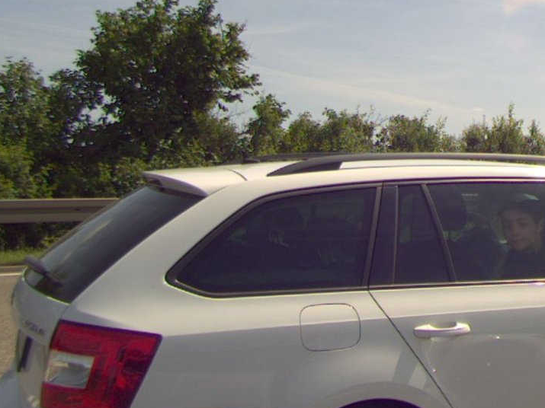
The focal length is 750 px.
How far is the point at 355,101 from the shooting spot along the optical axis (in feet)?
54.3

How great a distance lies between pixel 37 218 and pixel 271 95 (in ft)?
45.8

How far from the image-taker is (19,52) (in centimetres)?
1508

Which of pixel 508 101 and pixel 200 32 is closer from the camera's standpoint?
pixel 200 32

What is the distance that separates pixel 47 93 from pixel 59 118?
1.78 ft

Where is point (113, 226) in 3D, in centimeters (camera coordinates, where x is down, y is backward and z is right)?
(6, -253, -47)

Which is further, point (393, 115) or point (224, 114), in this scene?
point (393, 115)

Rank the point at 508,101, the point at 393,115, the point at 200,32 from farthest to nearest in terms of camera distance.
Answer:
the point at 508,101 → the point at 393,115 → the point at 200,32

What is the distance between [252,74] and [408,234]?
1292cm

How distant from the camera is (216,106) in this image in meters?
15.6

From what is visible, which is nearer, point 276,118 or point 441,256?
point 441,256

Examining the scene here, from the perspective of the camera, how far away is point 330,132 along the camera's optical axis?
15862mm

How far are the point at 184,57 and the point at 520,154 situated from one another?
7863 mm

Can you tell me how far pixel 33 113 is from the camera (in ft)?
47.2

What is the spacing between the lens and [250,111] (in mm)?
15428

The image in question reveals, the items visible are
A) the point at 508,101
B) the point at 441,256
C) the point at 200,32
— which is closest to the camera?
the point at 441,256

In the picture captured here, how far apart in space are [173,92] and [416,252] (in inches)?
472

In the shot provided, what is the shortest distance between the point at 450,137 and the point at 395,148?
5.82ft

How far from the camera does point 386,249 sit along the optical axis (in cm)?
402

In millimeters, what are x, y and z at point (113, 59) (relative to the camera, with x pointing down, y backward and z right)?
(-2620, -14963, -2875)

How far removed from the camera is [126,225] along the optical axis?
251 centimetres

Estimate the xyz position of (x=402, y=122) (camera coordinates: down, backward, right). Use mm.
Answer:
(-1696, -16259, 2814)

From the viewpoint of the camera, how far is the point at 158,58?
15.6 metres
